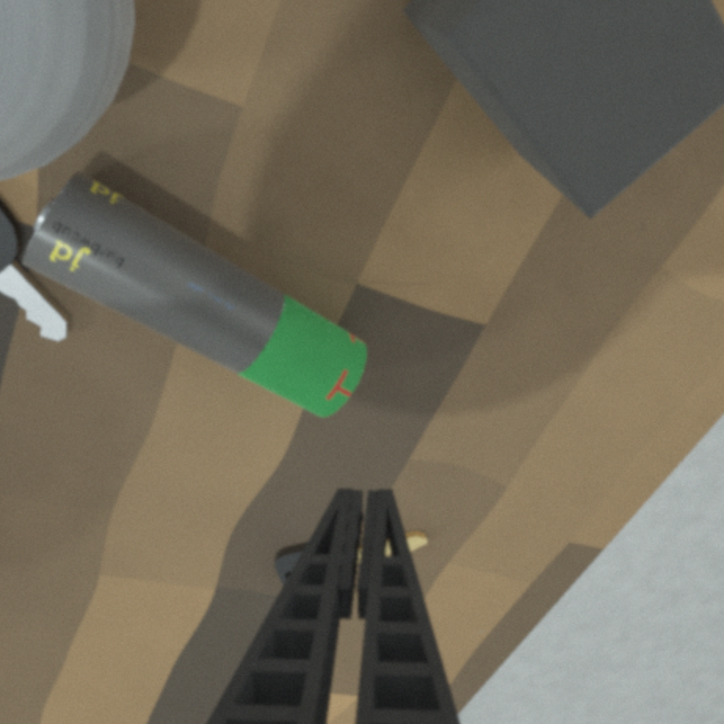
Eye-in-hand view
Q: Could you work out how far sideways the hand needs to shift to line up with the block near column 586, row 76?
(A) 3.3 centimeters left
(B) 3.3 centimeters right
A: (B)
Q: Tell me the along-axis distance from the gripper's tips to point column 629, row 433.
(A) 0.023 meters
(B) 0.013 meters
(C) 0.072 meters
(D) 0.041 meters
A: (C)
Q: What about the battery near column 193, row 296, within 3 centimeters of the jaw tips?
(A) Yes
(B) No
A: (B)
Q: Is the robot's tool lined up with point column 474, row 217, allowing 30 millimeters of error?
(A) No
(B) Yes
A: (A)
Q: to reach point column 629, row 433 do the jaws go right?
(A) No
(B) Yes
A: (B)
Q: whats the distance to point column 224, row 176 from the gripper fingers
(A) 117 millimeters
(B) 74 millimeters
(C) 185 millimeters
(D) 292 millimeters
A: (B)
